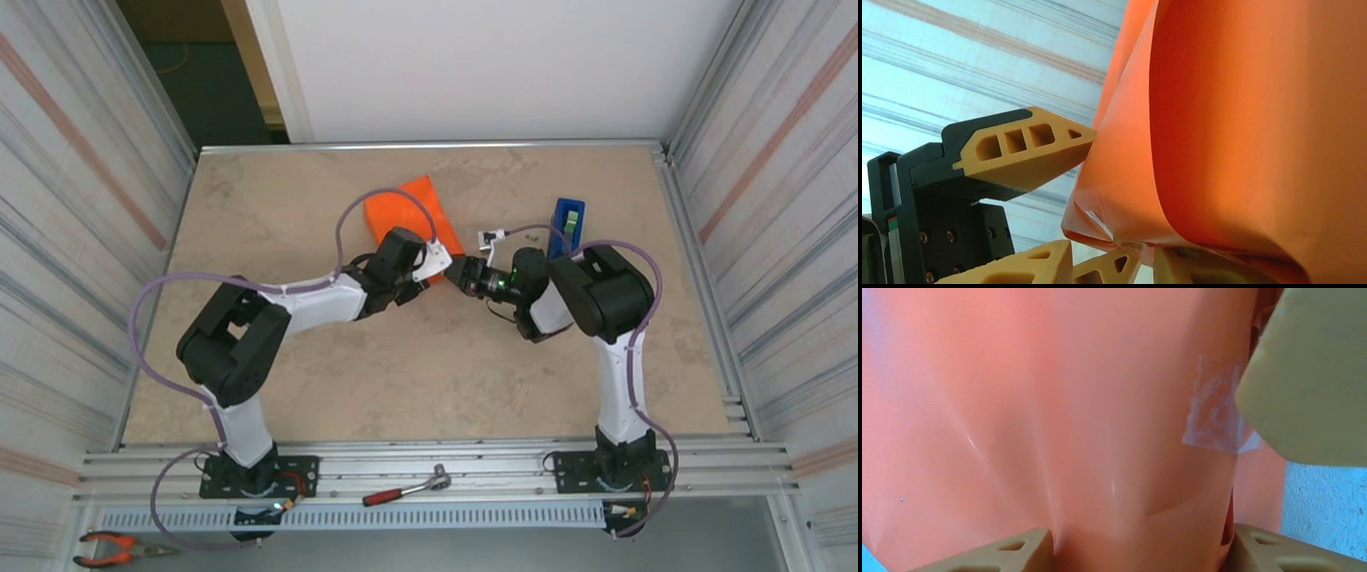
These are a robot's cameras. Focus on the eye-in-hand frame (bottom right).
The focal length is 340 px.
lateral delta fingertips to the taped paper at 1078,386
Left 0.016m
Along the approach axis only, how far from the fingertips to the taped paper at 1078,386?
0.016m
